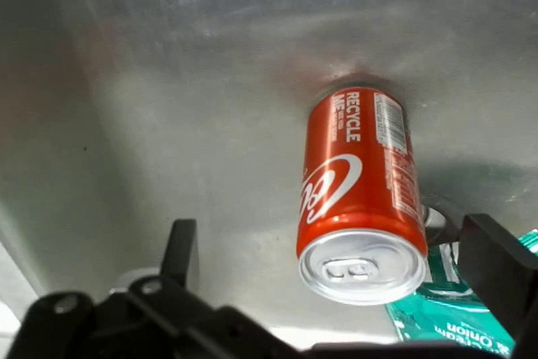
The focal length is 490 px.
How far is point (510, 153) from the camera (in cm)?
28.1
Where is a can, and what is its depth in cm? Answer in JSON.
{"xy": [361, 226], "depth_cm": 19.9}
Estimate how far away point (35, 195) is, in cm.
21.9
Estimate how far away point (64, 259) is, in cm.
24.5
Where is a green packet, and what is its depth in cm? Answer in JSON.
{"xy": [441, 313], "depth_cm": 31.6}
